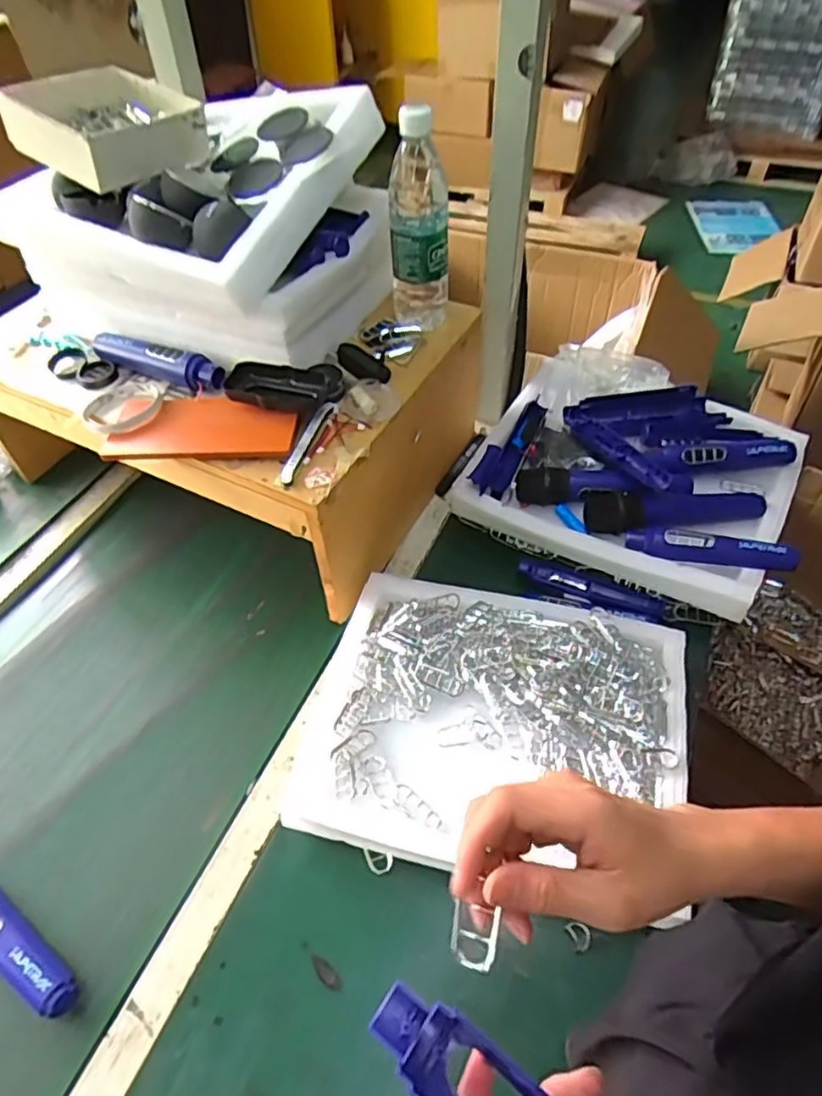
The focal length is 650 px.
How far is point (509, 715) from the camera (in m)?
0.618
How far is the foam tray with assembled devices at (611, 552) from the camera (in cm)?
80.7
